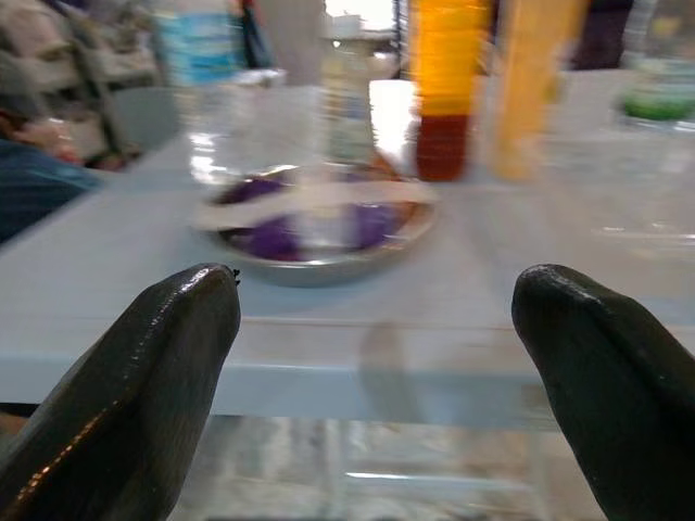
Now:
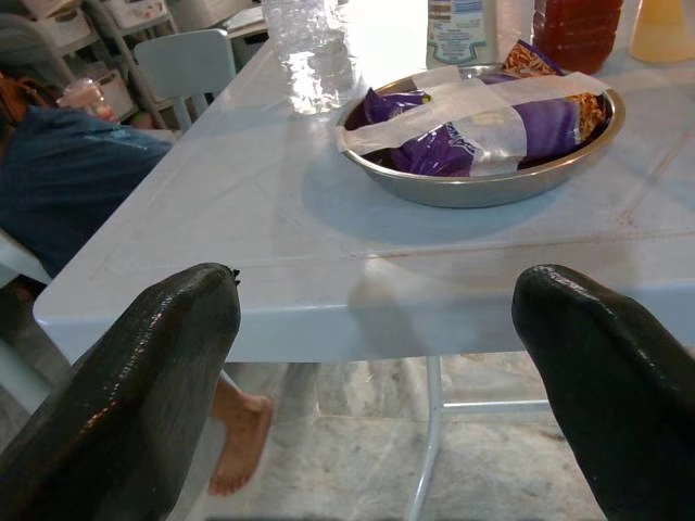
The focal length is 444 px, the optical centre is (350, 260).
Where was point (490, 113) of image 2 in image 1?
[323, 208]
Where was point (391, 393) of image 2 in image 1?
[307, 459]
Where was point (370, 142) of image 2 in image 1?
[226, 221]
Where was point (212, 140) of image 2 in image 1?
[120, 197]
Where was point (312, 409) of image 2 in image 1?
[224, 469]
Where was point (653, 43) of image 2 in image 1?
[504, 163]
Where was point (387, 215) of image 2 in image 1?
hidden
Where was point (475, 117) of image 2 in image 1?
[314, 210]
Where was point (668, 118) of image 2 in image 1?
[486, 229]
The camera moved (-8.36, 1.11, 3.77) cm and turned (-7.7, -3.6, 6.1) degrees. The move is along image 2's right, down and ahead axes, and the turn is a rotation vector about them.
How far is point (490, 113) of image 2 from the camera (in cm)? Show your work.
In image 1: (323, 208)
Lens distortion: small
With the camera's turn undone = (323, 208) rotated by (7.7, 3.6, -6.1) degrees = (342, 148)
Disparity in x = 342 - 490 = -148 px
Pixels from centre = 342 - 350 = -8 px
Depth = (focal length · move right - pixels from centre · move ahead) / disparity = (444 · (-8.36) - (-8) · 3.77) / (-148) = (-3711.84 - (-30.16)) / (-148) = -3681.68 / (-148) = 24.9 cm
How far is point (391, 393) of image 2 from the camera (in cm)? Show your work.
In image 1: (307, 459)
Lens distortion: small
With the camera's turn undone = (307, 459) rotated by (7.7, 3.6, -6.1) degrees = (354, 392)
Disparity in x = 354 - 391 = -37 px
Pixels from centre = 354 - 350 = 4 px
Depth = (focal length · move right - pixels from centre · move ahead) / disparity = (444 · (-8.36) - 4 · 3.77) / (-37) = (-3711.84 - 15.08) / (-37) = -3726.92 / (-37) = 100.7 cm
